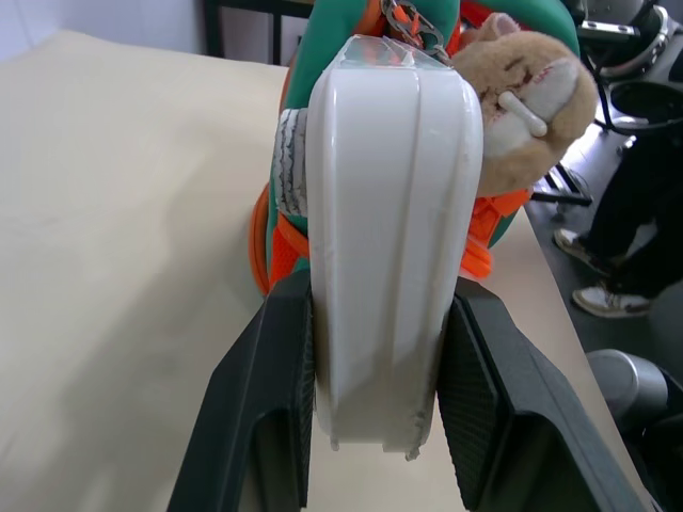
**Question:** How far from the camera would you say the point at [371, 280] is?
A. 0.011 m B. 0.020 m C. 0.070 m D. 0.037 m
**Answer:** C

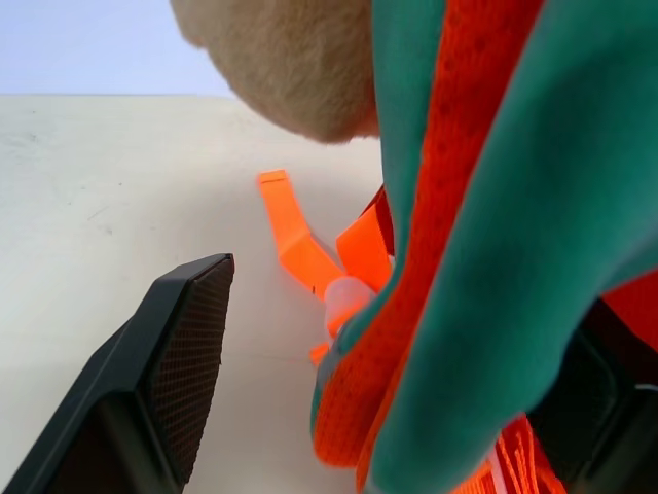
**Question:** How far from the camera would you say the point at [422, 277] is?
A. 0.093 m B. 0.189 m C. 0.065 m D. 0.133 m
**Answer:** C

